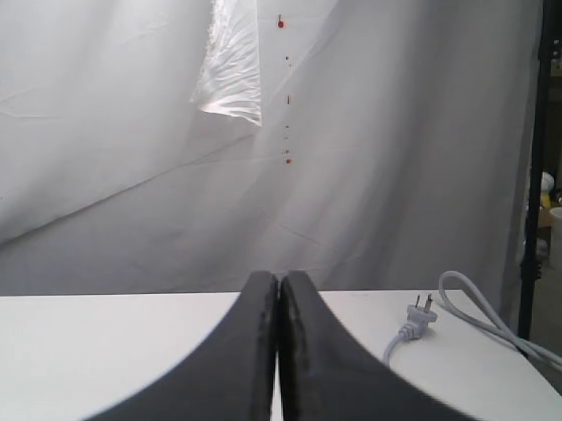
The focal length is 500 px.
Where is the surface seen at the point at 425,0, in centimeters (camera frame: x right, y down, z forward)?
(28.1, -40.8, 96.3)

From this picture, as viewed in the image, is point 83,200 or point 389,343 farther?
point 83,200

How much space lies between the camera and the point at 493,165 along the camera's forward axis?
1079mm

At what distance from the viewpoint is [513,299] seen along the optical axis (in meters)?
1.18

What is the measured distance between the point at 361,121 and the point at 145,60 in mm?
431

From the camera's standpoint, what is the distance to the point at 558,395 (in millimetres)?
514

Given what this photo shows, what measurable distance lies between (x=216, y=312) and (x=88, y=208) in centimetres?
41.8

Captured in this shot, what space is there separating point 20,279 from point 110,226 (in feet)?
0.66

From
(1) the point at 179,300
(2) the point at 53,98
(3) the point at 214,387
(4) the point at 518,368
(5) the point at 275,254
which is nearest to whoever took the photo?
(3) the point at 214,387

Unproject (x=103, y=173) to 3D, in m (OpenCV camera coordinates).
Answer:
(-0.334, -0.069, 0.928)

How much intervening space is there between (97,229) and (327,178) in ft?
1.53

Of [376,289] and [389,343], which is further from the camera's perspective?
[376,289]

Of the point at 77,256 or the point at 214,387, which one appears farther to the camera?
the point at 77,256

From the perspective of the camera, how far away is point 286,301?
0.10m

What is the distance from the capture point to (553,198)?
279.3 cm

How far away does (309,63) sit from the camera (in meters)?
0.95

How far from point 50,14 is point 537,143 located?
972mm

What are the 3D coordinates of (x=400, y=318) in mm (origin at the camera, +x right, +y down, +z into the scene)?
(156, 142, 662)

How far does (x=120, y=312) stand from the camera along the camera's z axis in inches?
26.02

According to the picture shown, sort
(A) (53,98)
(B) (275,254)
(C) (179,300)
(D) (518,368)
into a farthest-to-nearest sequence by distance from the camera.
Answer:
(B) (275,254) → (A) (53,98) → (C) (179,300) → (D) (518,368)

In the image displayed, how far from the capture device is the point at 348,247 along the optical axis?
3.491ft

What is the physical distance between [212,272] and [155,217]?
0.16 meters

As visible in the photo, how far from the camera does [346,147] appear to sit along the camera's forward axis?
3.307 feet
